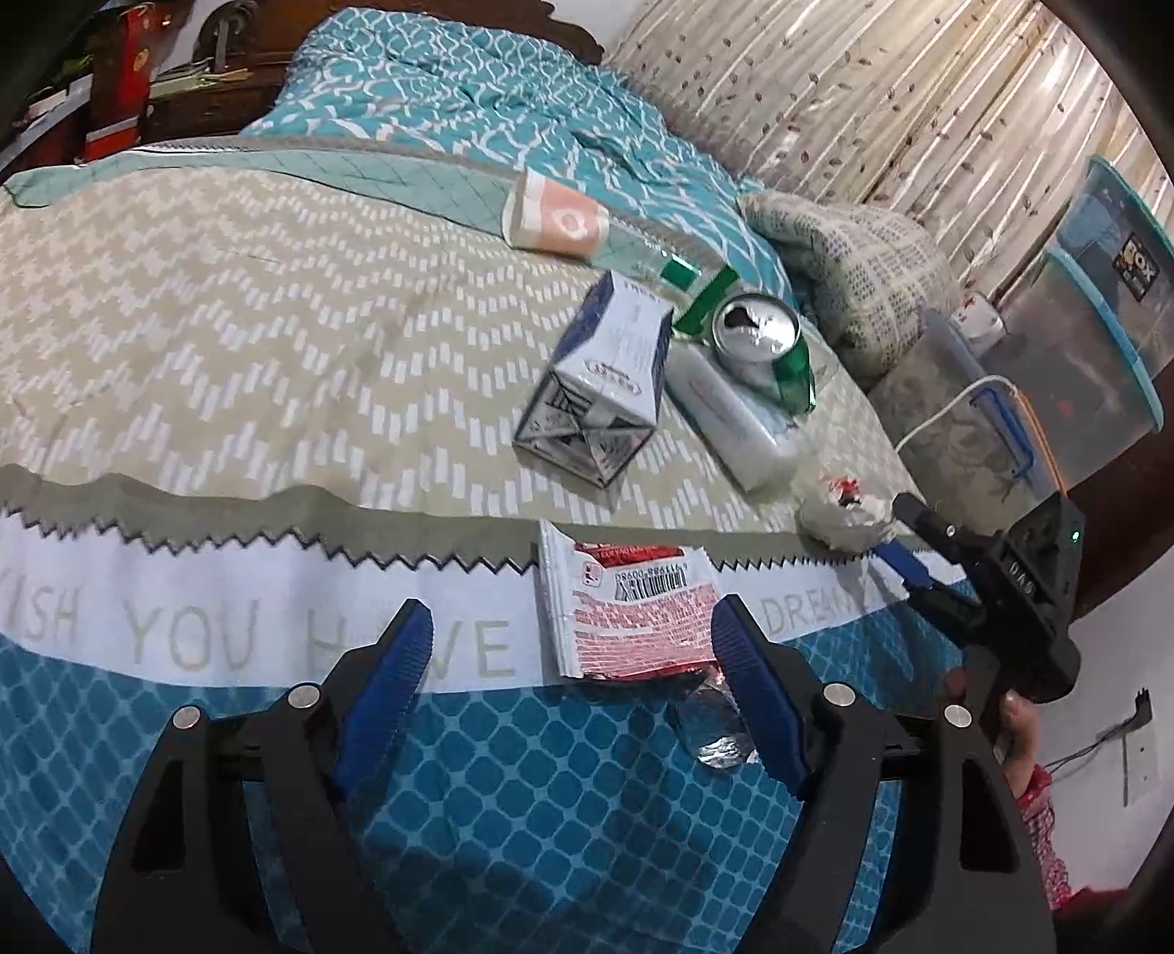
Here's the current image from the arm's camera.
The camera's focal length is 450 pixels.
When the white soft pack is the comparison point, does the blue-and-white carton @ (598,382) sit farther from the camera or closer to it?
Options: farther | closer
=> closer
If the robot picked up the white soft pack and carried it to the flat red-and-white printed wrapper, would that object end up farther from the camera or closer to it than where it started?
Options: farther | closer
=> closer
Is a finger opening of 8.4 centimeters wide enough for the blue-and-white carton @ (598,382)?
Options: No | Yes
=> Yes
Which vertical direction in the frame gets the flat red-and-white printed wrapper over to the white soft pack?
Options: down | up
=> up
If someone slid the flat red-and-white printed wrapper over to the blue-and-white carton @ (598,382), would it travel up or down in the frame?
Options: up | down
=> up
